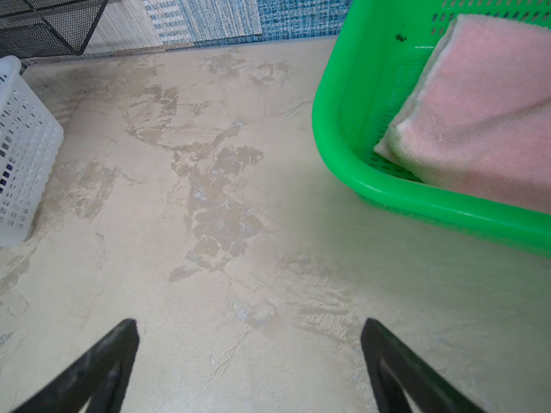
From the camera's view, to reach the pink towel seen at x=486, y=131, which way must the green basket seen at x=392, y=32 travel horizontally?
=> right
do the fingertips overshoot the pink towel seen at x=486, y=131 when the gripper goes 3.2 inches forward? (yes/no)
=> no
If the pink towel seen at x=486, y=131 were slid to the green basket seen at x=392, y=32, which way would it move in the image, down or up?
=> up
